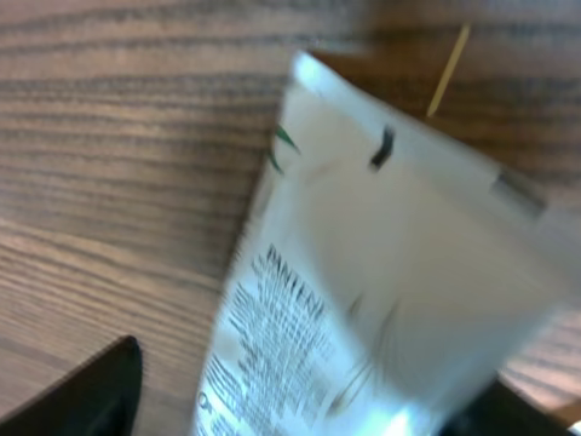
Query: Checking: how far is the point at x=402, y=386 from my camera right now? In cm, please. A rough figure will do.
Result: 8
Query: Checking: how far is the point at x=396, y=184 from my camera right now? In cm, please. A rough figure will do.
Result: 9
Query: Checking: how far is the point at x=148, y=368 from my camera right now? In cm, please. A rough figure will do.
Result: 17
